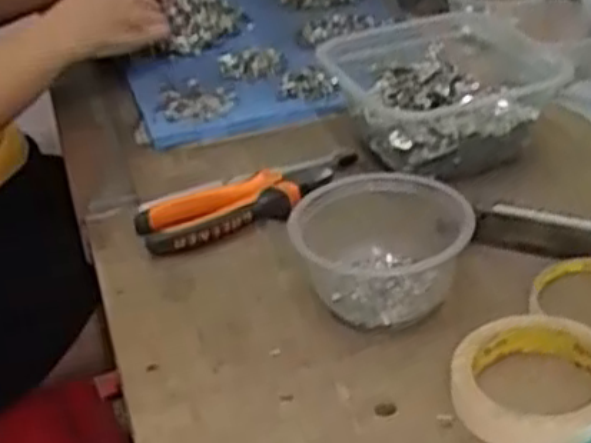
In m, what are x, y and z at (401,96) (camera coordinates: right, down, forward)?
(0.086, -0.101, 0.755)

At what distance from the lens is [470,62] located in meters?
0.854

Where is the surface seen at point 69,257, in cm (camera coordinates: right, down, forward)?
(-24.9, 4.1, 106.9)

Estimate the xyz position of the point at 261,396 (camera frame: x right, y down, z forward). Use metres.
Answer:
(-0.020, 0.103, 0.554)

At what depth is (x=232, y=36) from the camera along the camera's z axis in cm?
103.5

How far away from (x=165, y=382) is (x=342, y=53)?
1.237 ft

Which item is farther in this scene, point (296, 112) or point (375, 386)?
point (296, 112)

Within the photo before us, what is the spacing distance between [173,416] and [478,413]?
0.172 metres

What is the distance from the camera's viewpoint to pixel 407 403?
21.14 inches

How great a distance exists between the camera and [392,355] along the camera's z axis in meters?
0.570

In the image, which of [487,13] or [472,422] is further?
[487,13]

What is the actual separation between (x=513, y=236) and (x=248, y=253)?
187 mm

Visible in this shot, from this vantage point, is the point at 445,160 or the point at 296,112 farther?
the point at 296,112

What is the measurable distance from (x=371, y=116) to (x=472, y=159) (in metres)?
0.087

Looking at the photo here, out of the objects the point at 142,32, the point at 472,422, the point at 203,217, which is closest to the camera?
the point at 472,422

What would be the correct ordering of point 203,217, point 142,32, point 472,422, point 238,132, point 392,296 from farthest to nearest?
1. point 142,32
2. point 238,132
3. point 203,217
4. point 392,296
5. point 472,422

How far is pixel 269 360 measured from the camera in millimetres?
583

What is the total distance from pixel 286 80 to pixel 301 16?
0.234m

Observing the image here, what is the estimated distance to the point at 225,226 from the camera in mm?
684

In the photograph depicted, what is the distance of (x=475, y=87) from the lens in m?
0.777

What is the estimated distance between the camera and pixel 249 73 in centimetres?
92.6

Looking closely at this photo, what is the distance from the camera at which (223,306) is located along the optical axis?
63.1cm

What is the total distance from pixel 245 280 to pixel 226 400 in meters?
0.115
